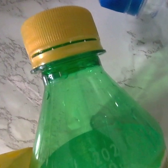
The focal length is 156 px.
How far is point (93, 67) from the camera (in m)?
0.061
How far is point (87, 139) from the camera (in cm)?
5.2
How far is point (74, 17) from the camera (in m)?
0.055
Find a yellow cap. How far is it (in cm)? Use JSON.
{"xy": [60, 34], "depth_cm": 5.4}
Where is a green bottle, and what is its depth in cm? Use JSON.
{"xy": [94, 134], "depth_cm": 5.2}
